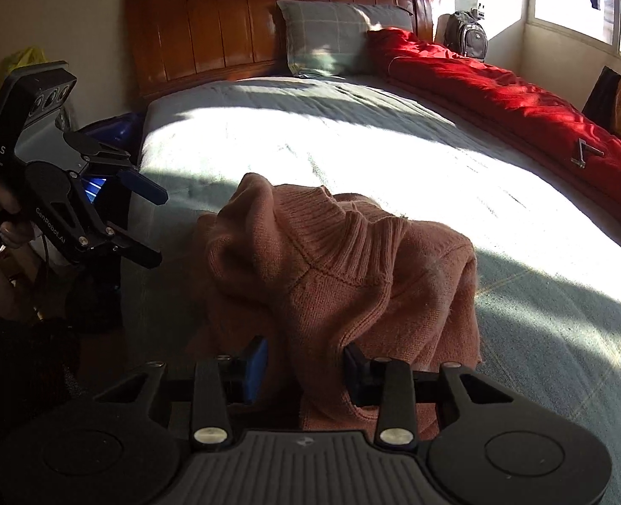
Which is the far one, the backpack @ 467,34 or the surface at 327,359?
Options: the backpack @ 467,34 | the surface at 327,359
the backpack @ 467,34
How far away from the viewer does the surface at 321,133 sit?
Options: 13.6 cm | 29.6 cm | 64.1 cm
64.1 cm
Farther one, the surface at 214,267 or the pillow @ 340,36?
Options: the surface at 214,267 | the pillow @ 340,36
the pillow @ 340,36
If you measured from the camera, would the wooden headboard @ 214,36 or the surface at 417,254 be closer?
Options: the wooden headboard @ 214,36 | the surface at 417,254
the surface at 417,254
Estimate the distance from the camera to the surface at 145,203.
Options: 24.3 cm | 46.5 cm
46.5 cm
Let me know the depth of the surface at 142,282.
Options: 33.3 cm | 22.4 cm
33.3 cm
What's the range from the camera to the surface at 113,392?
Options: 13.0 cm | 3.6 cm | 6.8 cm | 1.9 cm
6.8 cm
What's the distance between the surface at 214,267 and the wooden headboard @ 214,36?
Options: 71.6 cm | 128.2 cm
128.2 cm
